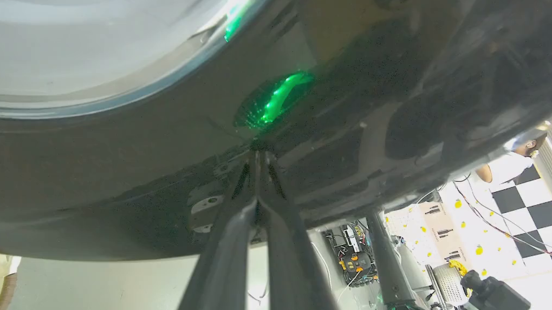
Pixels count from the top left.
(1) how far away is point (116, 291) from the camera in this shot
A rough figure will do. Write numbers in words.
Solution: Fifty centimetres.
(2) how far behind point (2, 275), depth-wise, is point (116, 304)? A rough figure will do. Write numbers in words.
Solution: Twenty-three centimetres.
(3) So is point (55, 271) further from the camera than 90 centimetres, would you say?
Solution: No.
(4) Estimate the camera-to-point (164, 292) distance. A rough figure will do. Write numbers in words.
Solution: Fifty-nine centimetres.
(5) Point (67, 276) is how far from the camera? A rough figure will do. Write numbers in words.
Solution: Forty-four centimetres.
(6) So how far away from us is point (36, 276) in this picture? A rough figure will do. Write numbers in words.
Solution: Forty centimetres.
